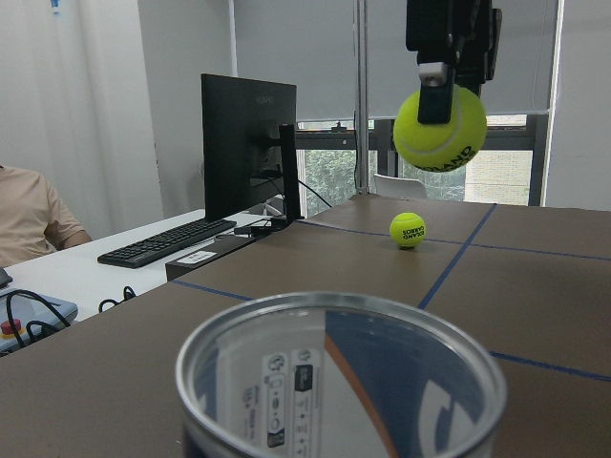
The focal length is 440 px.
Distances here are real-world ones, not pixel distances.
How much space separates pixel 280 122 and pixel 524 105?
1.279 meters

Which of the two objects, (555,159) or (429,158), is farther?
(555,159)

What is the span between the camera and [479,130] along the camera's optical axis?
1.052 feet

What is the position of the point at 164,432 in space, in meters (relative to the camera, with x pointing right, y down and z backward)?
(-0.124, 0.178, -0.389)

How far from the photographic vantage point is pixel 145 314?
2.041ft

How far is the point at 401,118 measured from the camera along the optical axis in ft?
1.121

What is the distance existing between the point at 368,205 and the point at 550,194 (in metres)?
1.189

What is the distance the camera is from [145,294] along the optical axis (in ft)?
2.257

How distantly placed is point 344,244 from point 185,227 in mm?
625

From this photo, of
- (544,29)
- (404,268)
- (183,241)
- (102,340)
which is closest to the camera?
(102,340)

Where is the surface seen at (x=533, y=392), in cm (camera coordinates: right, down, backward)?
(21.8, 15.5, -42.3)

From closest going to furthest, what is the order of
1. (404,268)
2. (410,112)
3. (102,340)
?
(410,112) → (102,340) → (404,268)

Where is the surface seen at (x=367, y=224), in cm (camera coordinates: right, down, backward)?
(14.3, -1.4, -103.3)

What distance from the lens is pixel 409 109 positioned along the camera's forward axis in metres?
0.335

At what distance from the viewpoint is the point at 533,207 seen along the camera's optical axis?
3.706 ft

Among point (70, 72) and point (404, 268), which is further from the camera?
point (70, 72)

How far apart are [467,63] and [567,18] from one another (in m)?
1.847

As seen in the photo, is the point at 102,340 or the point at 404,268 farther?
the point at 404,268

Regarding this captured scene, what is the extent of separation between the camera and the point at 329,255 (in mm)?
837

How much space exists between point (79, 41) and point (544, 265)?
214.6 cm

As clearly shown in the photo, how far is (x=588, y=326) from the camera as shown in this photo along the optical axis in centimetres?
53.9

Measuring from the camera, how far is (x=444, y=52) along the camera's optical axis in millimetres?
304

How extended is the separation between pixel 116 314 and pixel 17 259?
3.260ft
